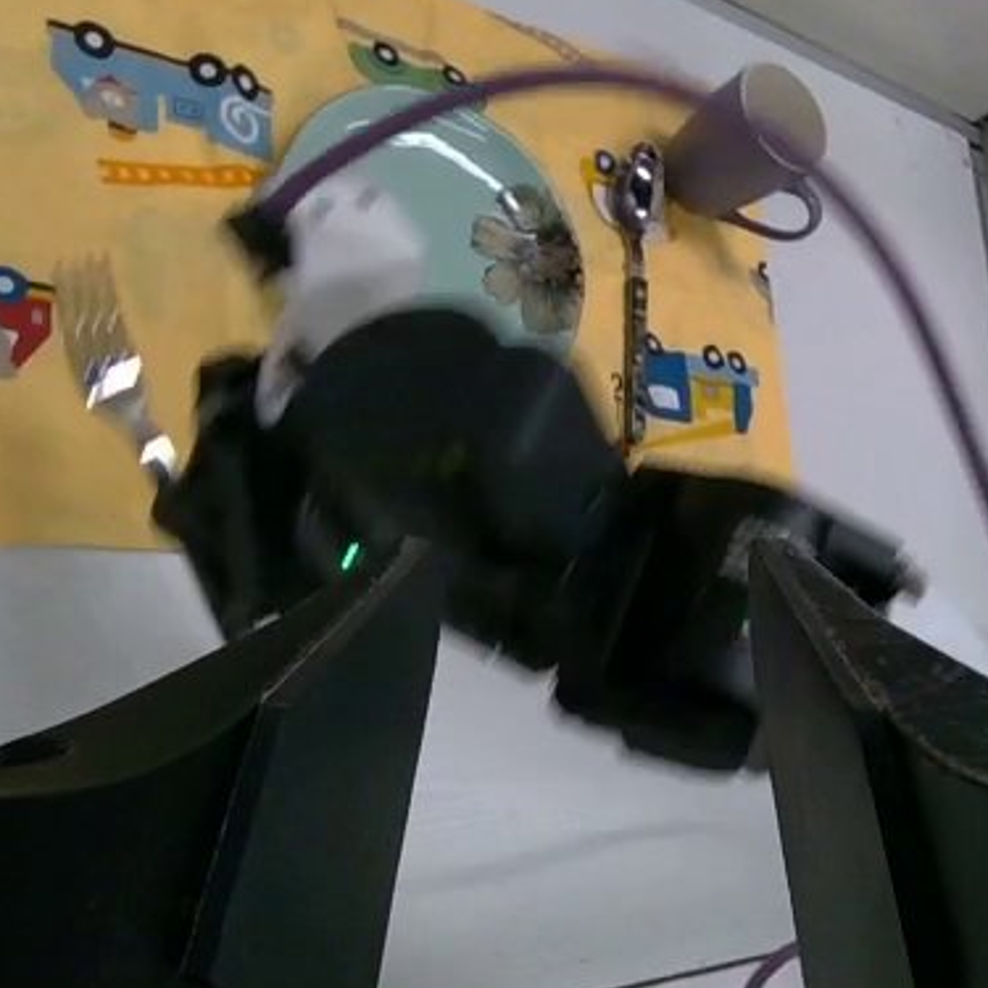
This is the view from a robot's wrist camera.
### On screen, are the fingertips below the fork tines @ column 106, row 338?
yes

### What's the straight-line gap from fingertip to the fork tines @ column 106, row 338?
42.2 cm

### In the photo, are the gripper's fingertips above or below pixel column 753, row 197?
below

